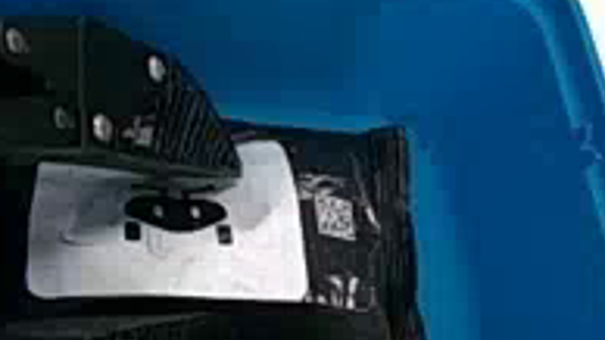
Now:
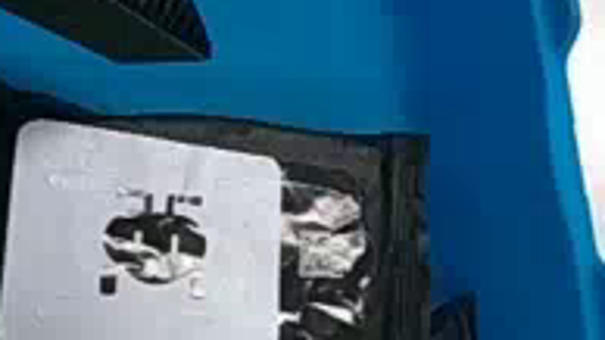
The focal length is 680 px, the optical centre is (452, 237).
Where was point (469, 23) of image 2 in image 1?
[540, 261]
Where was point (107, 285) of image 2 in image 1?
out of view
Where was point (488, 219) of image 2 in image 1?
out of view
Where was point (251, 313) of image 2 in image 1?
out of view
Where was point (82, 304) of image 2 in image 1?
out of view
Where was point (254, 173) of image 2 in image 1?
out of view
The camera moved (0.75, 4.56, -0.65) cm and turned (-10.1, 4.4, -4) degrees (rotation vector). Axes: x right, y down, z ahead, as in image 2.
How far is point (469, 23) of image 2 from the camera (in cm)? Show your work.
In image 1: (540, 261)
Lens distortion: small
Corrected for the turn = (540, 261) rotated by (10.1, -4.4, 4) degrees = (490, 145)
Disparity in y = 145 - 23 = 122 px
Pixels from centre = 145 - 237 = -92 px
Depth = (focal length · move down - pixels from centre · move ahead) / disparity = (680 · 4.56 - (-92) · (-0.65)) / 122 = (3100.8 - 59.8) / 122 = 3041 / 122 = 24.9 cm
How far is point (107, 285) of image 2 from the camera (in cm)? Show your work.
In image 1: out of view, so can't triangulate
Estimated depth ≈ 16.8 cm
